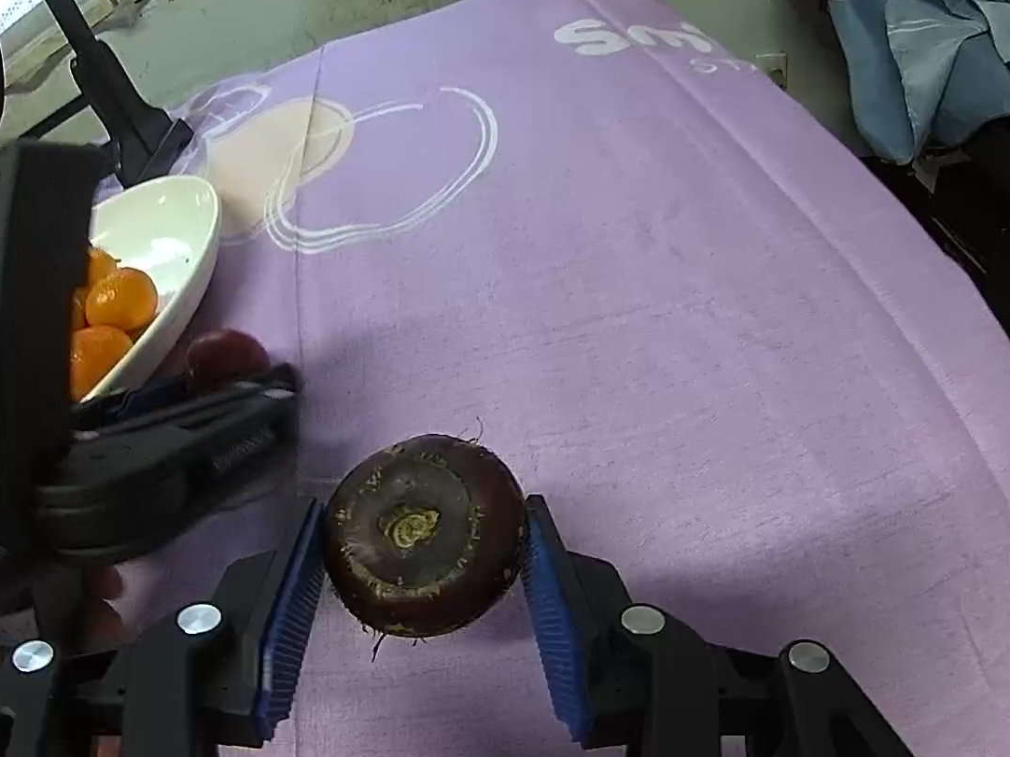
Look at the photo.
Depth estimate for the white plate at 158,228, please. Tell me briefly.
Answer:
Close to 36.4 cm.
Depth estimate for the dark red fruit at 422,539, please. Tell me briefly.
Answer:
Close to 10.4 cm.
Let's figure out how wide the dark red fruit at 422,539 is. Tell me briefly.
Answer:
Something like 3.9 cm.
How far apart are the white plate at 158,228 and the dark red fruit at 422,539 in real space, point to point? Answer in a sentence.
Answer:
The distance is about 34.4 cm.
